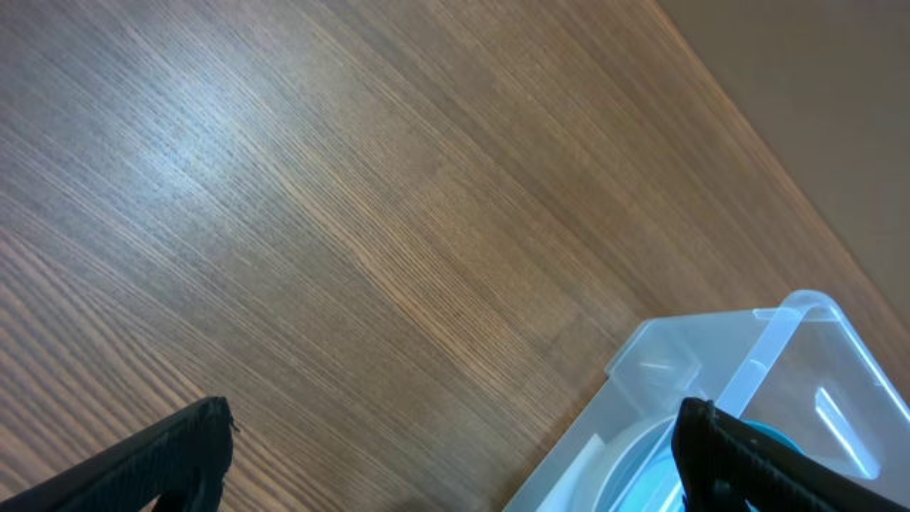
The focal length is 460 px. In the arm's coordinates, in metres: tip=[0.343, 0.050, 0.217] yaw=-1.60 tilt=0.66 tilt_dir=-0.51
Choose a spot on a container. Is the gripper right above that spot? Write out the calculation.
Container: pixel (750, 371)
Going straight down, the gripper lands at: (337, 345)
Offset right in the picture ≈ 0.209 m
Offset up in the picture ≈ -0.010 m
Picture right, in the arm's axes = (cos(yaw), sin(yaw)) = (cos(-1.60), sin(-1.60)) = (-0.029, -1.000)
Picture up, in the arm's axes = (-sin(yaw), cos(yaw)) = (1.000, -0.029)
Move = offset right · picture right + offset up · picture up = 0.209 · (-0.029, -1.000) + (-0.010) · (1.000, -0.029) = (-0.016, -0.209) m
Target = tip + move = (0.343, 0.050) + (-0.016, -0.209) = (0.327, -0.159) m
Distance to move = √((-0.016)² + (-0.209)²) = 0.210 m
Lined up (within 0.02 m)? 0.210 ≥ 0.02, so no
